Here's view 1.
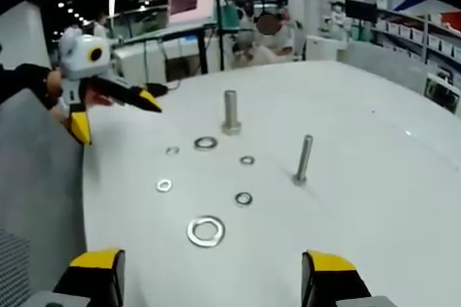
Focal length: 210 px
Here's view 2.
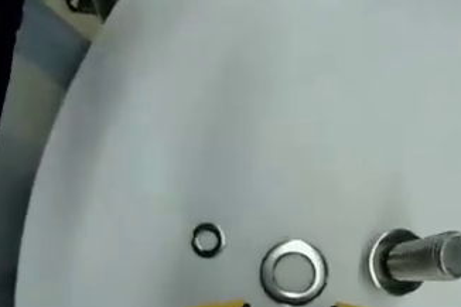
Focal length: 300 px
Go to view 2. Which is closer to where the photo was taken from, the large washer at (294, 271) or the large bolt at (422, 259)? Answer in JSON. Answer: {"answer": "large bolt"}
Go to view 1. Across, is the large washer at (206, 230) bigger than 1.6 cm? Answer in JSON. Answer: {"answer": true}
